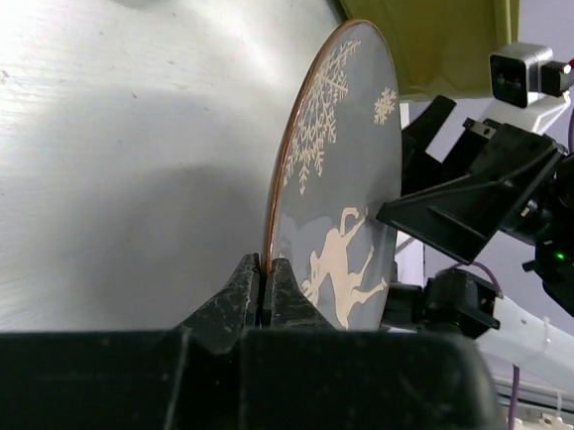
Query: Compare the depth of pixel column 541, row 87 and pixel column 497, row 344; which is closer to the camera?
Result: pixel column 541, row 87
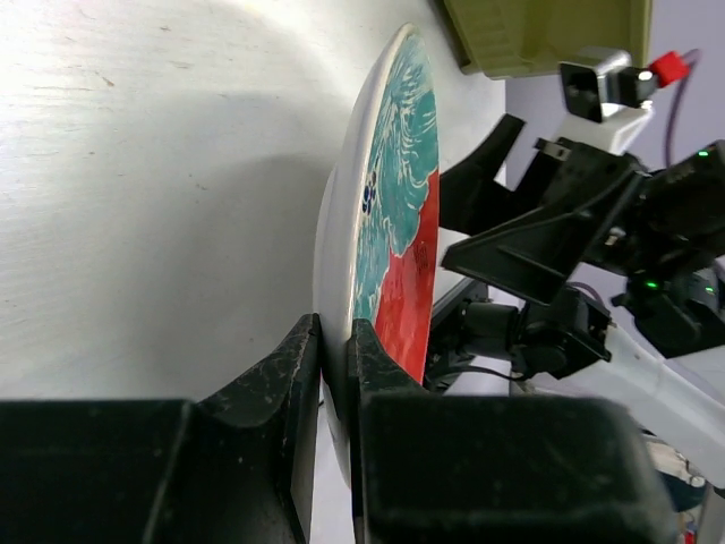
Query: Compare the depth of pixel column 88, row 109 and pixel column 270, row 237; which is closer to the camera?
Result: pixel column 88, row 109
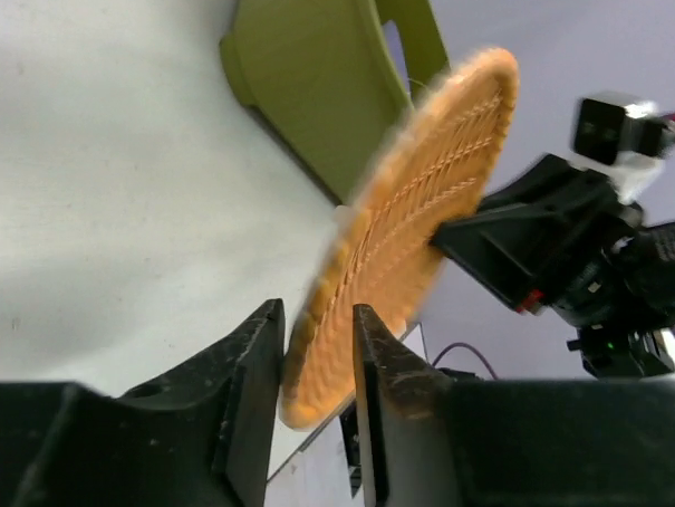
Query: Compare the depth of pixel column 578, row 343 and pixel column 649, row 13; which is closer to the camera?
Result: pixel column 578, row 343
